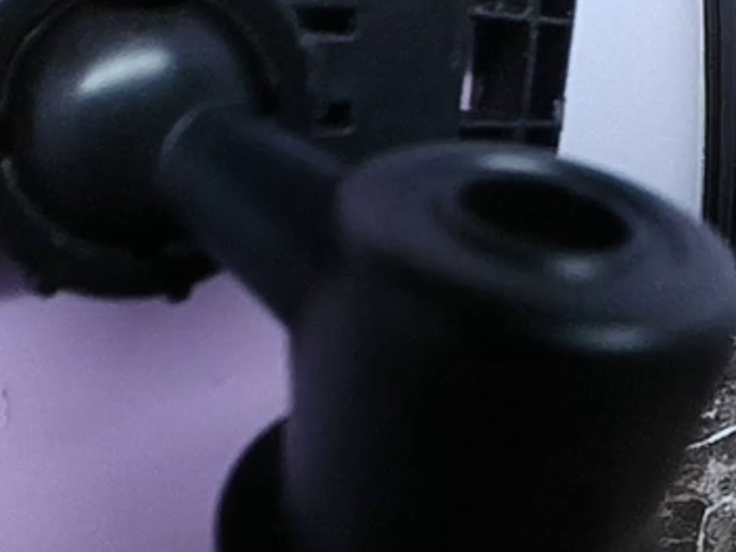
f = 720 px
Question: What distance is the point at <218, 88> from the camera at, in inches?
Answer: 1.9 in

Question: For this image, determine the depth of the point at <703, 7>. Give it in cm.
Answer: 56.1 cm

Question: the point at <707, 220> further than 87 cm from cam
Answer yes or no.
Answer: no

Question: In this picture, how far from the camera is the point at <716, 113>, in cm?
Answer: 58.5 cm

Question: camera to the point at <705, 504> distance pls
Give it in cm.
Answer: 34.2 cm

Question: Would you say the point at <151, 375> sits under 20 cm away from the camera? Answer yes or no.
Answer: yes

